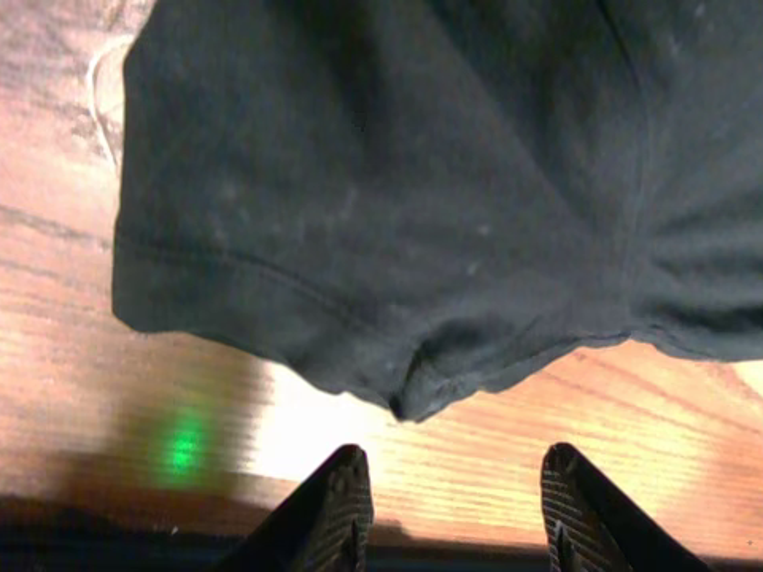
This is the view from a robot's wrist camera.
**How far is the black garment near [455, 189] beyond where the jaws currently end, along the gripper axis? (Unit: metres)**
I'd say 0.061 m.

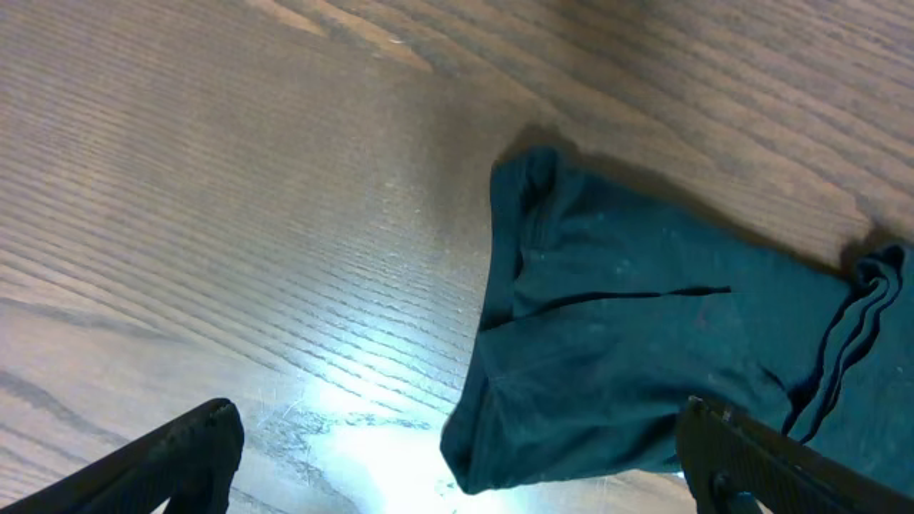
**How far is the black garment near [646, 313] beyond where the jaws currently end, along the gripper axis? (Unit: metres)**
I'd say 0.138 m.

